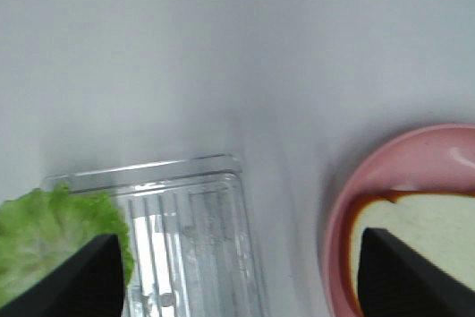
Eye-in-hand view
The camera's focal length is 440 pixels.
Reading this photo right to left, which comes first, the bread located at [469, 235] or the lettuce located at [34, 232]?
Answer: the bread
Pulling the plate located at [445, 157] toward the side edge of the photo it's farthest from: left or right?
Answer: left
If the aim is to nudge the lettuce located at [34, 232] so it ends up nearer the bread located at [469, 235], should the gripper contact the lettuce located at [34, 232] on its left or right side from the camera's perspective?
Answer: left
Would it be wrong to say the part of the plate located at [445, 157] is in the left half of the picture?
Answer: yes
